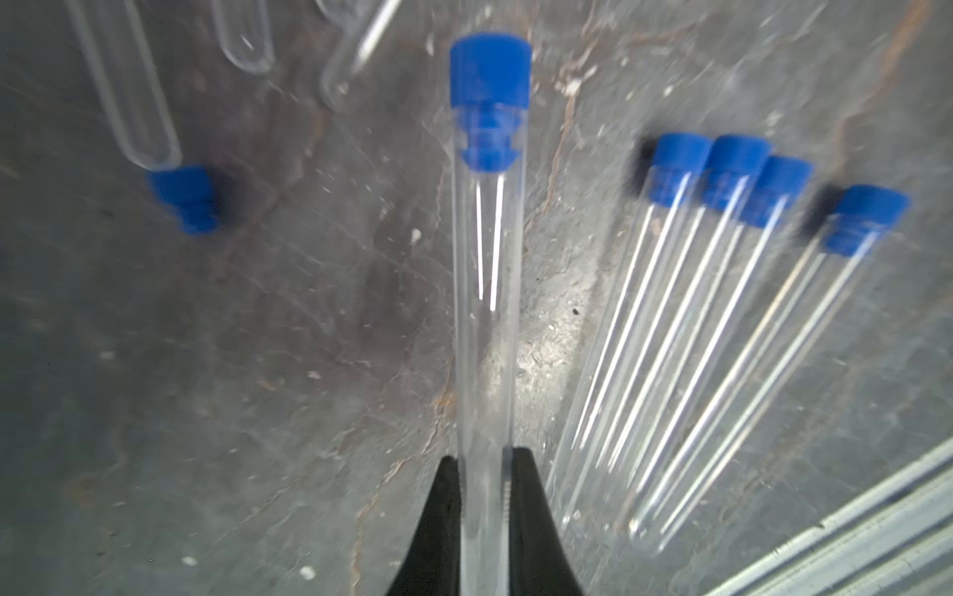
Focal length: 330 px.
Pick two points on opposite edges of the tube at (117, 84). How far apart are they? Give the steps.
Physical span ~ 2.2 cm
Edge pixels: (97, 92), (156, 72)
Apparent span = sqrt((156 - 97)**2 + (92 - 72)**2) = 62 px
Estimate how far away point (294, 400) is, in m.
0.141
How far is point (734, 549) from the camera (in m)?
0.160
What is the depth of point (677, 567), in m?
0.164
